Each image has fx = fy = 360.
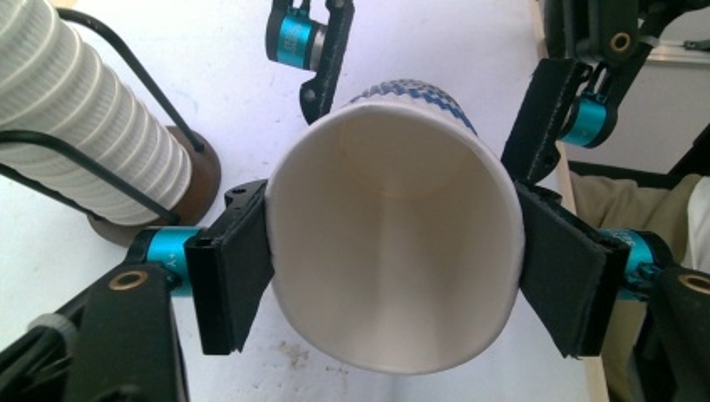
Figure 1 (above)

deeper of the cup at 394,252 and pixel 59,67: pixel 59,67
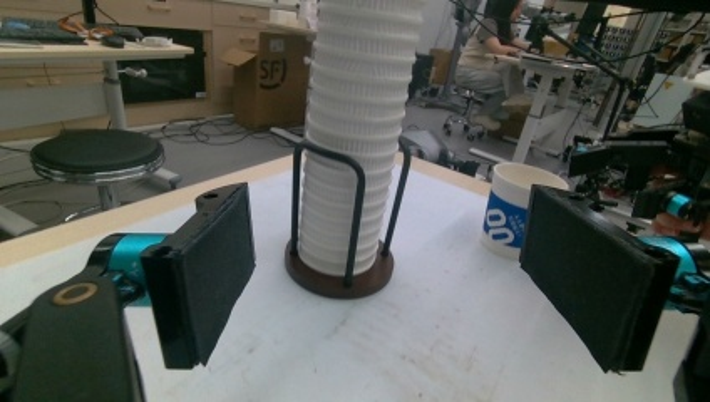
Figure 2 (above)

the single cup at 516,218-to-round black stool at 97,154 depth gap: 23.9 inches
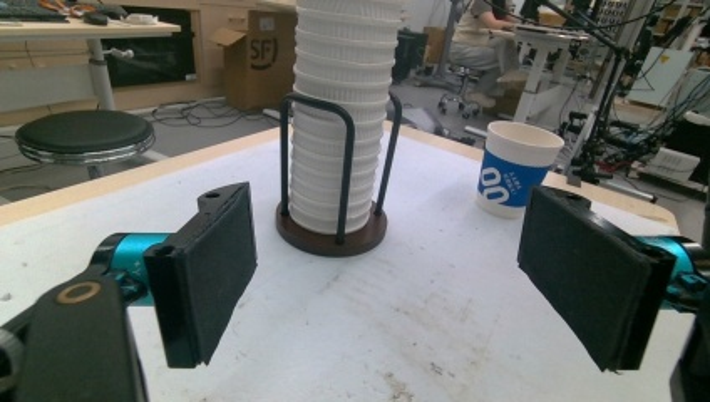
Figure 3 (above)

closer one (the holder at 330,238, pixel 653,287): pixel 653,287
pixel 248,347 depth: 8.9 inches
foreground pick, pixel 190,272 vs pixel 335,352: pixel 190,272
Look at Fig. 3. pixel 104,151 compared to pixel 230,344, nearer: pixel 230,344
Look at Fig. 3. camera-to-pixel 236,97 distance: 102.1 inches
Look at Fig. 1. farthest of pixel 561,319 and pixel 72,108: pixel 72,108
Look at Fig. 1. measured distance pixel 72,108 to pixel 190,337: 6.1 inches
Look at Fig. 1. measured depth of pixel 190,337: 9.6 inches
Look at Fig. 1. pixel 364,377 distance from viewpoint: 8.7 inches
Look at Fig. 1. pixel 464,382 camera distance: 8.5 inches
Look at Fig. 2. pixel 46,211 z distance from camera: 57.2 inches
